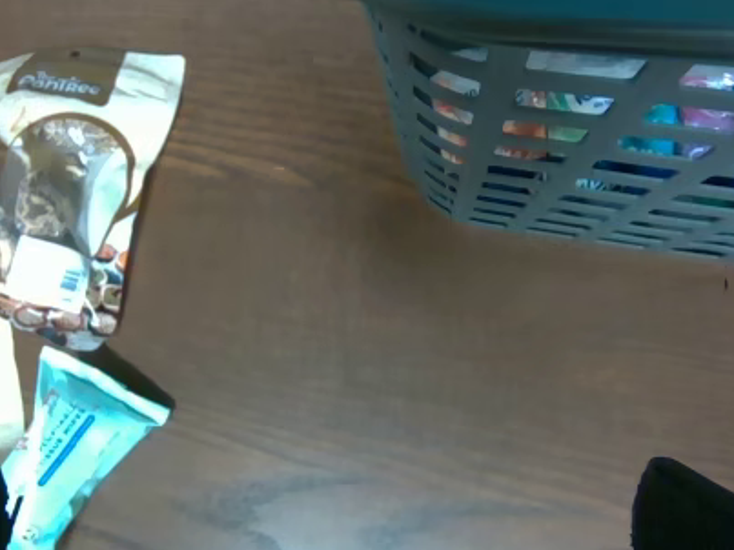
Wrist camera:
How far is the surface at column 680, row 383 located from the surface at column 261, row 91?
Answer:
324mm
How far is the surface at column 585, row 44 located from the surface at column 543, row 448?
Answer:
289mm
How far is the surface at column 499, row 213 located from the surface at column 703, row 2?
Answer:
209mm
